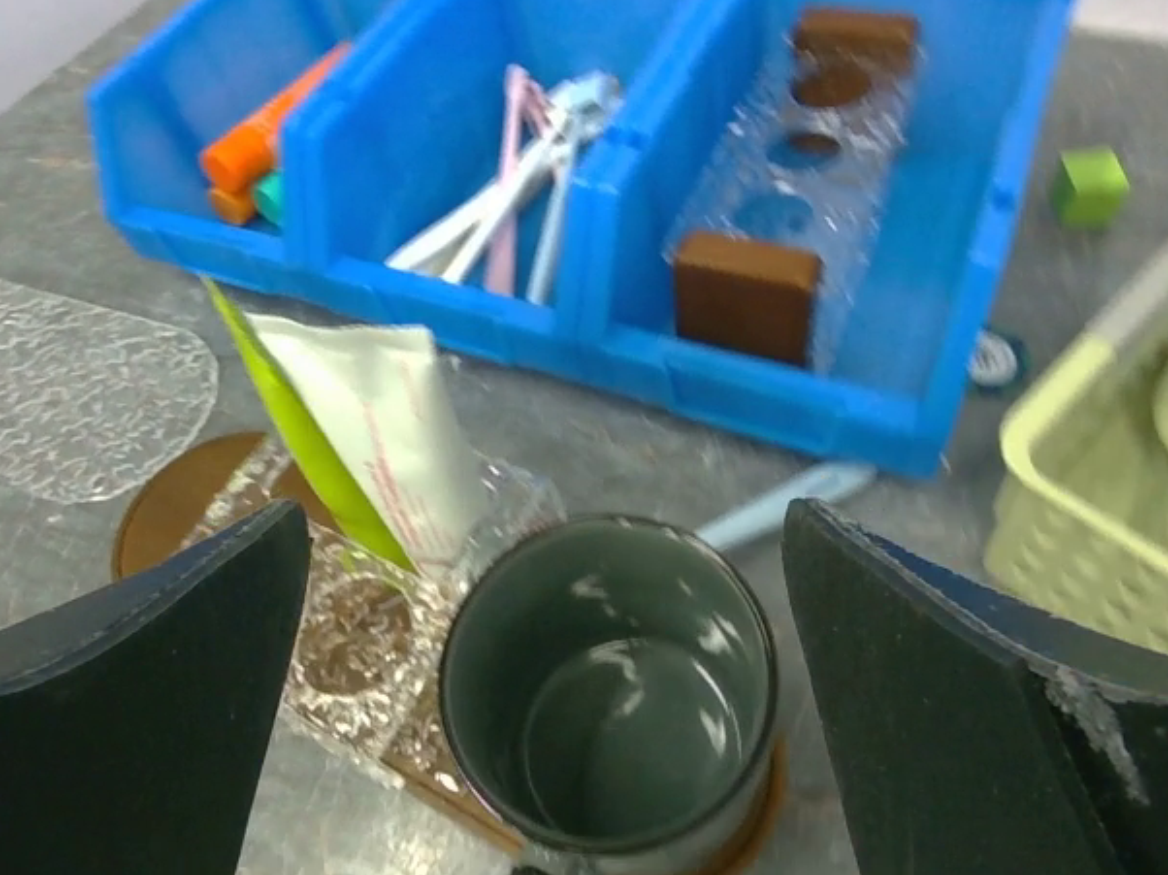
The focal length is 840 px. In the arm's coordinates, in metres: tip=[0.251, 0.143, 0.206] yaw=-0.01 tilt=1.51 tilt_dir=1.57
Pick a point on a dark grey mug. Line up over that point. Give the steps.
Dark grey mug: pixel (610, 674)
Going straight down, the gripper lands at: (637, 752)
Gap right in the image: about -0.007 m
Gap up in the image: about 0.025 m
Image right, in the arm's axes = (cos(yaw), sin(yaw)) = (cos(-0.01), sin(-0.01)) = (1.000, -0.010)
Image up, in the arm's axes = (-sin(yaw), cos(yaw)) = (0.010, 1.000)
Move = gap right * image right + gap up * image up = -0.007 * (1.000, -0.010) + 0.025 * (0.010, 1.000) = (-0.007, 0.025) m
New position = tip + move = (0.251, 0.143) + (-0.007, 0.025) = (0.244, 0.168) m
Length of the move = sqrt((-0.007)^2 + 0.025^2) = 0.026 m
Lined up already (within 0.02 m)? 0.026 >= 0.02, so no
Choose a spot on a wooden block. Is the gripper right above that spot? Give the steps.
Wooden block: pixel (742, 280)
Going straight down, the gripper lands at: (637, 752)
Gap right in the image: about 0.057 m
Gap up in the image: about 0.169 m
Image right, in the arm's axes = (cos(yaw), sin(yaw)) = (cos(-0.01), sin(-0.01)) = (1.000, -0.010)
Image up, in the arm's axes = (-sin(yaw), cos(yaw)) = (0.010, 1.000)
Move = gap right * image right + gap up * image up = 0.057 * (1.000, -0.010) + 0.169 * (0.010, 1.000) = (0.059, 0.168) m
New position = tip + move = (0.251, 0.143) + (0.059, 0.168) = (0.310, 0.311) m
Length of the move = sqrt(0.059^2 + 0.168^2) = 0.178 m
Lined up (within 0.02 m)? 0.178 >= 0.02, so no
